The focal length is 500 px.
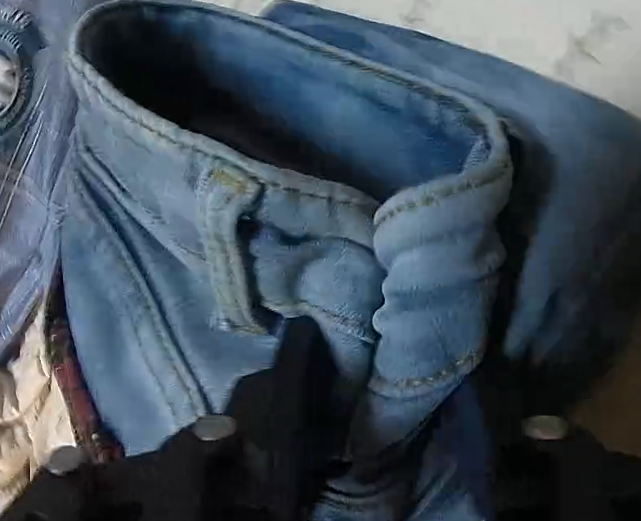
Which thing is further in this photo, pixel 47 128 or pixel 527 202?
pixel 47 128

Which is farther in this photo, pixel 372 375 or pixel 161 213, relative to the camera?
pixel 161 213

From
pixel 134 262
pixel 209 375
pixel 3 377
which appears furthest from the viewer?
pixel 3 377

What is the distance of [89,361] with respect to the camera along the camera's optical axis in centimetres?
13.6

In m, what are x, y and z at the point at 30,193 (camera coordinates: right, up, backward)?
(-0.301, 0.060, -0.454)

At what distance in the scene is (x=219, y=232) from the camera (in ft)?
0.34

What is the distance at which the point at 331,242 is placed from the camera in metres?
0.10

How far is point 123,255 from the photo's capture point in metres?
0.14

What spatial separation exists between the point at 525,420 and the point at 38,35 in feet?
1.70

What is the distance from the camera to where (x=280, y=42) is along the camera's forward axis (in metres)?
0.14

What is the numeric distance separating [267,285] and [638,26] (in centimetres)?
11.3

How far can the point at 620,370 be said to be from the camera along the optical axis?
0.314 feet

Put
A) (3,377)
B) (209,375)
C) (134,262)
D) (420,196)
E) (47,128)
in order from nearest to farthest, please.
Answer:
(420,196) → (209,375) → (134,262) → (47,128) → (3,377)

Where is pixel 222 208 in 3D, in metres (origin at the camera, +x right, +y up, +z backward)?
(-0.020, 0.010, -0.102)

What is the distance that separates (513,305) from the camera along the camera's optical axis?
0.10m

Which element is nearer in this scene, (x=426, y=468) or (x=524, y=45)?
(x=426, y=468)

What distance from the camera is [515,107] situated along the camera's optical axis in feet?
0.36

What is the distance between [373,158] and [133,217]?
69mm

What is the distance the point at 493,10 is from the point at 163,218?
0.12 meters

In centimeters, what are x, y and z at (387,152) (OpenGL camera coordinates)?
(1.7, 2.8, -12.8)

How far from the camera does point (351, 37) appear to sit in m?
0.15

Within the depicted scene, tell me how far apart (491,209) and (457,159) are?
30 mm

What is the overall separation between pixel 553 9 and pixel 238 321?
4.75 inches
